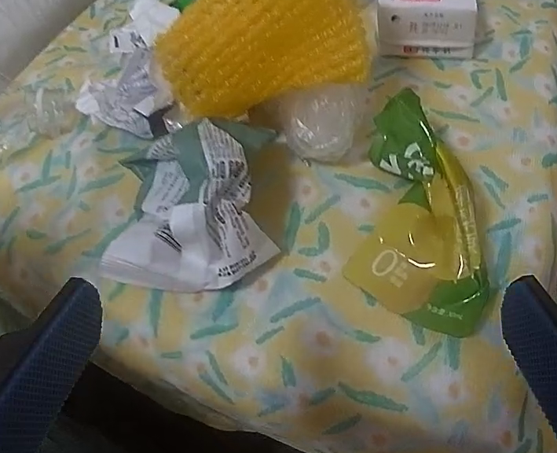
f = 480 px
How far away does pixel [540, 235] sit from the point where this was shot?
Approx. 21.1 centimetres
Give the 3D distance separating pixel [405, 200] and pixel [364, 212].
Approx. 2.3 centimetres
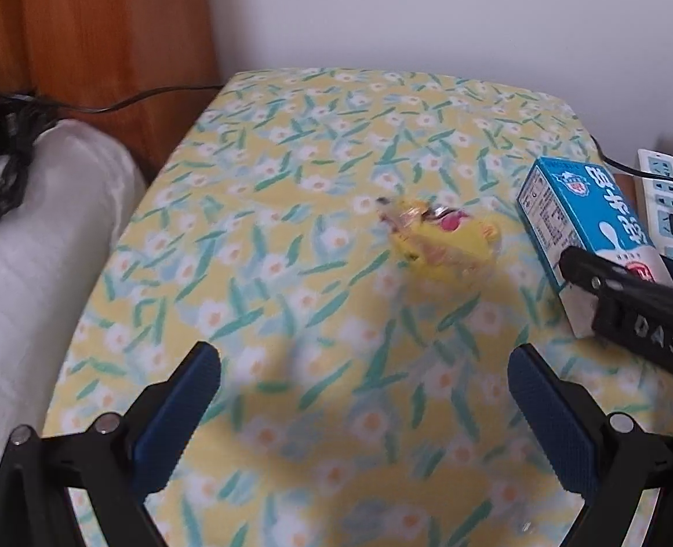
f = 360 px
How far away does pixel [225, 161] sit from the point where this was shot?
Approx. 25.1 centimetres
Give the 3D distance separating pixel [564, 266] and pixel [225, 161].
Approx. 23.8 centimetres
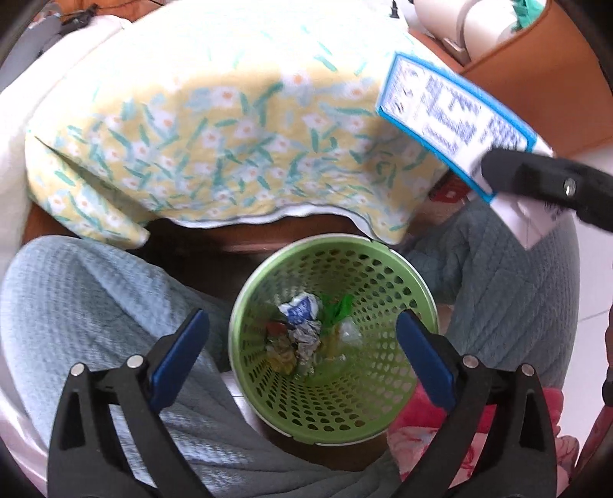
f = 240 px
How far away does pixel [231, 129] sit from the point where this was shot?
Approx. 15.5 centimetres
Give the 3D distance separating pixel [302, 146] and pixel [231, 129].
Approx. 6.2 centimetres
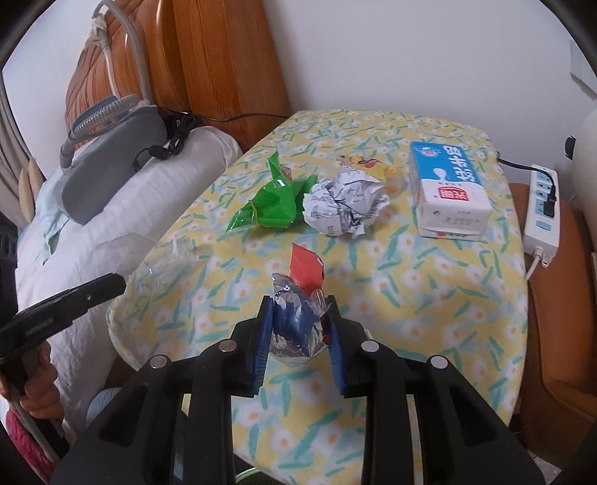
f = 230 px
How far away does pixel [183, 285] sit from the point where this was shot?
Approx. 20.1 centimetres
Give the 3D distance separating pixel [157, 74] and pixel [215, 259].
Approx. 42.5 centimetres
